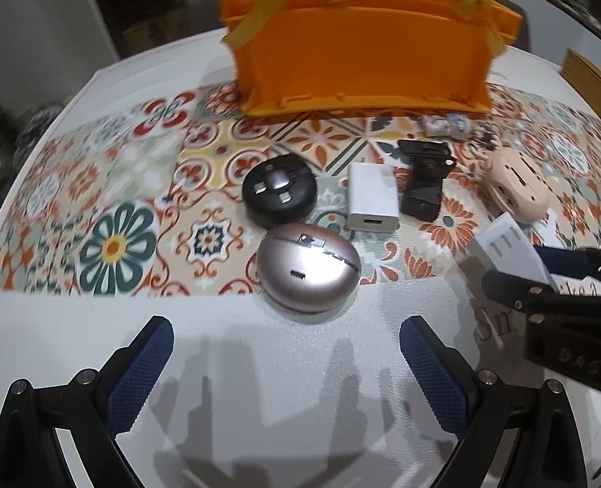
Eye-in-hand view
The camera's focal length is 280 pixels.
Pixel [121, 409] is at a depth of 62 mm.
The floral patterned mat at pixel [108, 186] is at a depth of 240 mm.
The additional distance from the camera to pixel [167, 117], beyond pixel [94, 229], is 77 mm.
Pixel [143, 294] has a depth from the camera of 180 mm.
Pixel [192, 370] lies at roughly 154 mm from the camera.
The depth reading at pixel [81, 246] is 205 mm.
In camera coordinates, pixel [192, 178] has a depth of 231 mm.
